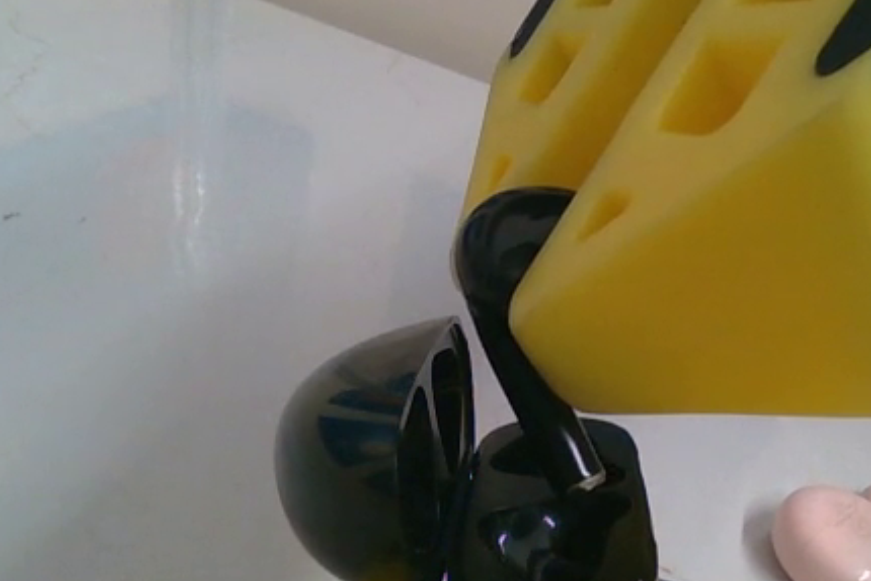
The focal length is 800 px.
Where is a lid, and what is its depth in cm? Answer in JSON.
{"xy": [375, 430], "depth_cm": 7.7}
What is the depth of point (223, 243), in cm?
33.8
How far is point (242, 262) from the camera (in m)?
0.330
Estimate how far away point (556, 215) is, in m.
0.079
